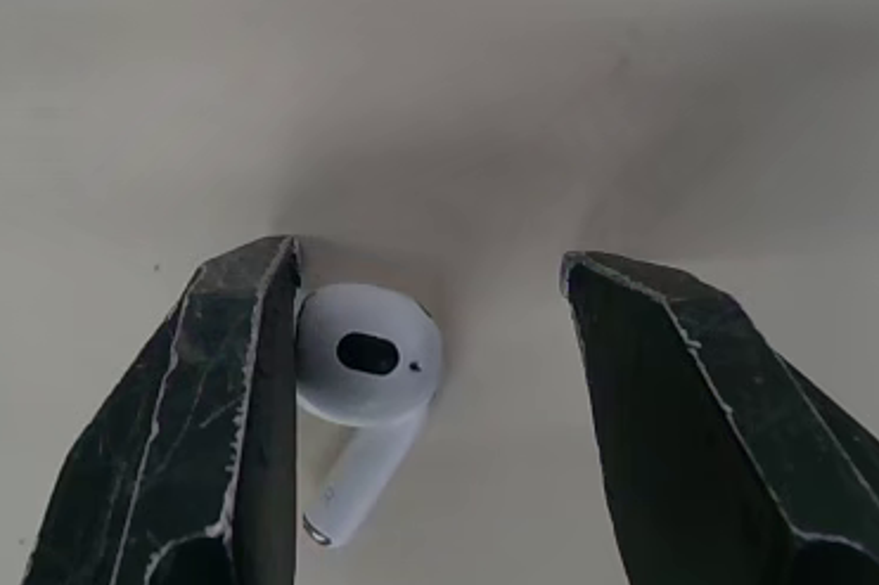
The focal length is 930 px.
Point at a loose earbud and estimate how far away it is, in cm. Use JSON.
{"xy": [356, 387], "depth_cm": 9.7}
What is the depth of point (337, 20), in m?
0.103
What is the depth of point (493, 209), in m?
0.107
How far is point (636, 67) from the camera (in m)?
0.104
